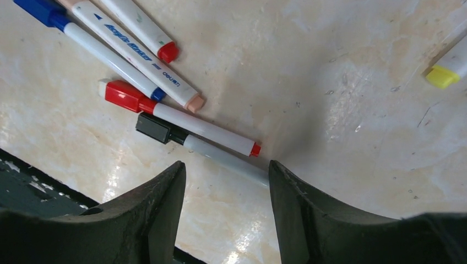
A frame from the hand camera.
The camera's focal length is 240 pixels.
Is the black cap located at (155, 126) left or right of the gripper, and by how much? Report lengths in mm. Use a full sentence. The lateral move that lines the hand up with the black cap located at (155, 126) is 47 millimeters left.
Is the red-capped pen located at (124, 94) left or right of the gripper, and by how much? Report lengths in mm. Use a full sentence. The lateral move that lines the hand up with the red-capped pen located at (124, 94) is 64 millimeters left.
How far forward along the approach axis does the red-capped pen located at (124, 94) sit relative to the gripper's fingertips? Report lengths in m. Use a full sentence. The axial distance from the jaws to the red-capped pen located at (124, 94) is 0.034 meters.
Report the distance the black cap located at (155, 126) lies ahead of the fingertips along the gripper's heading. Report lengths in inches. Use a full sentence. Measured along the approach axis, the fingertips are short of the black cap located at (155, 126) by 0.9 inches.
